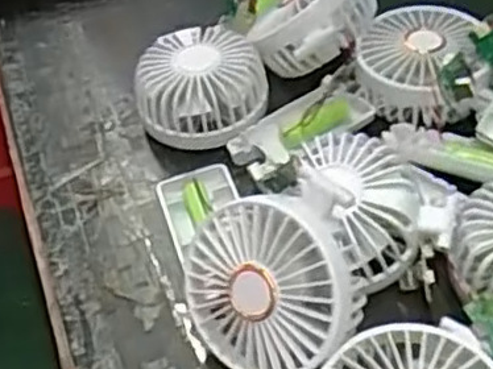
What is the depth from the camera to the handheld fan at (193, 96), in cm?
52.9
